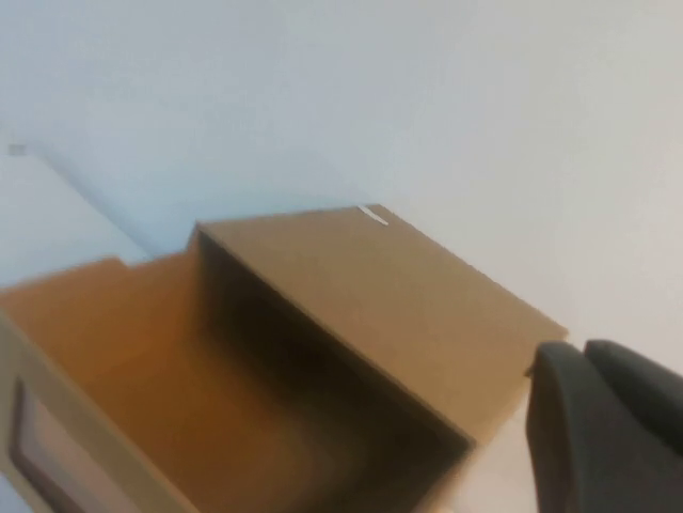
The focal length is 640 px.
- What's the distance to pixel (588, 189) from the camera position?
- Around 67.2 cm.
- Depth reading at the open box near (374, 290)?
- Maybe 58.2 cm.
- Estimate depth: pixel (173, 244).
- 94.1 cm from the camera.
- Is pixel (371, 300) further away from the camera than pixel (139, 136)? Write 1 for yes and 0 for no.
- 0
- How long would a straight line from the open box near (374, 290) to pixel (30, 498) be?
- It comes to 31.1 cm.
